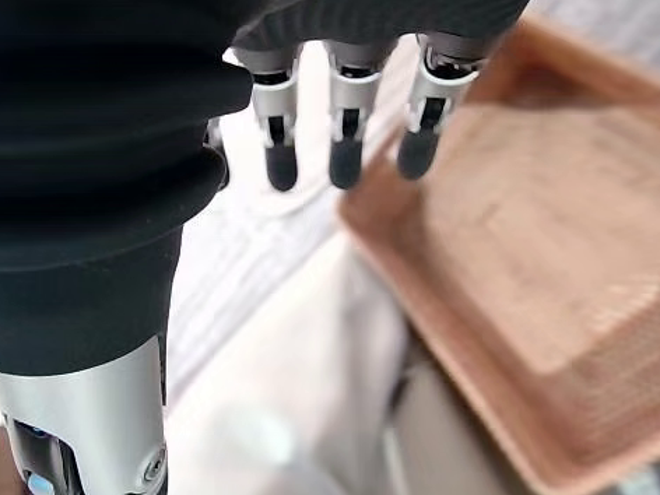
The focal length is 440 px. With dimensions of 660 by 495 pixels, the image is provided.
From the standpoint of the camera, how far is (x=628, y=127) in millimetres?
488

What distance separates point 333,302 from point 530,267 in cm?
21.9

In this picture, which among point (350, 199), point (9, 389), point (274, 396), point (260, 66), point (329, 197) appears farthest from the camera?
point (329, 197)

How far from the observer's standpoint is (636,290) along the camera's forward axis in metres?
0.447

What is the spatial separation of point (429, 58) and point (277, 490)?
0.342 meters

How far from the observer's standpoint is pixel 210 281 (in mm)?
1142

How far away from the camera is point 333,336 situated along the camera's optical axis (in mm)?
450

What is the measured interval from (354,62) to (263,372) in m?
0.344

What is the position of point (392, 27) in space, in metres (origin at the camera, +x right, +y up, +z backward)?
(0.014, 0.051, -0.111)

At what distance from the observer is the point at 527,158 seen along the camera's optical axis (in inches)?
21.30

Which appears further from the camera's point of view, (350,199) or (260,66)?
(350,199)

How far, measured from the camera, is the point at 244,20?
0.216 ft

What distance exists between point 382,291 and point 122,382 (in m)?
0.450

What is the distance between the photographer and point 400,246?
59.5cm

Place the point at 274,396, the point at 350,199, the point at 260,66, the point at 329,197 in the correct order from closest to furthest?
the point at 260,66, the point at 274,396, the point at 350,199, the point at 329,197

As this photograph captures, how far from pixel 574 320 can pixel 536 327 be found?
35 millimetres

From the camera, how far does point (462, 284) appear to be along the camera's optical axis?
1.792ft

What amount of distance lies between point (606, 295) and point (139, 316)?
0.499m

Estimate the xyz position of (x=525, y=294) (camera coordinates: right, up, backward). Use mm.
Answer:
(212, -53, -503)

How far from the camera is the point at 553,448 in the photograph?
406 mm

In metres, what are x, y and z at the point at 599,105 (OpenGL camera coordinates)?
(0.279, 0.145, -0.508)

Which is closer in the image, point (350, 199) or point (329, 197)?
point (350, 199)

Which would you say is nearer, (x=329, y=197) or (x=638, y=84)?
(x=638, y=84)
